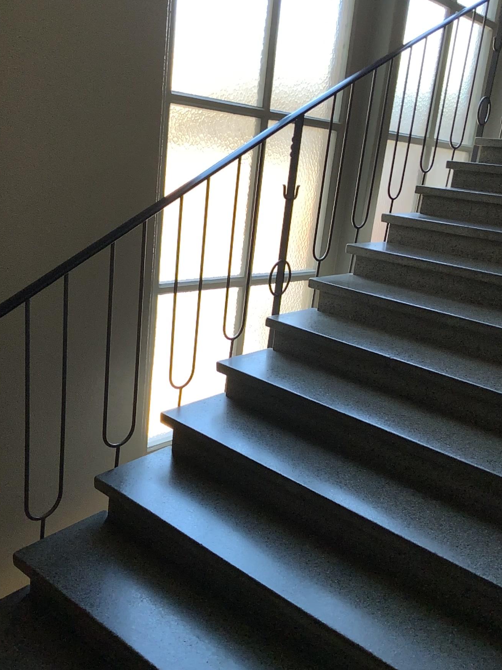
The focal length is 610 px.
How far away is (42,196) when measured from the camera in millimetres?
2146

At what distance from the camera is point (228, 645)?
1.73 meters

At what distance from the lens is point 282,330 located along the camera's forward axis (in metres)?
2.78

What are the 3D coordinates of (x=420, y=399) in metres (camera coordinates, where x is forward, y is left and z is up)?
(2.40, -0.66, -0.25)

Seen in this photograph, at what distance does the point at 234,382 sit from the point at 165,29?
143 centimetres

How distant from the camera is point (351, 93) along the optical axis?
9.75ft

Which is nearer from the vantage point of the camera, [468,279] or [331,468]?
[331,468]

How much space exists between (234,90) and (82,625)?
2.39 metres

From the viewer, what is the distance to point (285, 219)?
2.71 m

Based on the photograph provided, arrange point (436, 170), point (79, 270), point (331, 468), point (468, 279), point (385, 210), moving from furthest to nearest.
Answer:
1. point (436, 170)
2. point (385, 210)
3. point (468, 279)
4. point (79, 270)
5. point (331, 468)

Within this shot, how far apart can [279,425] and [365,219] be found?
5.82ft

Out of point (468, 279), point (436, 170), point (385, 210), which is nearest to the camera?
point (468, 279)

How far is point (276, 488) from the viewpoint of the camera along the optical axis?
83.3 inches

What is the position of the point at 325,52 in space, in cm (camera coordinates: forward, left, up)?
(335, -41, 156)

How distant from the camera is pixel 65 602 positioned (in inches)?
73.6

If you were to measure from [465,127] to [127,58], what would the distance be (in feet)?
8.55

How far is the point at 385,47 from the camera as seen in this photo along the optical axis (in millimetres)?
3418

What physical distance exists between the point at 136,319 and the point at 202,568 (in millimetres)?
1060

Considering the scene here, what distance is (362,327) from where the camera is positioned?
9.26 ft

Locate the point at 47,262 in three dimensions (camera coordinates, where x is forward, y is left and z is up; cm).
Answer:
(224, 75, 27)

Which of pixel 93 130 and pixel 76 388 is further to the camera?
pixel 76 388

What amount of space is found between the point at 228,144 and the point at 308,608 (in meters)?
2.18

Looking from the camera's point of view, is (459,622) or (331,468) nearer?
(459,622)
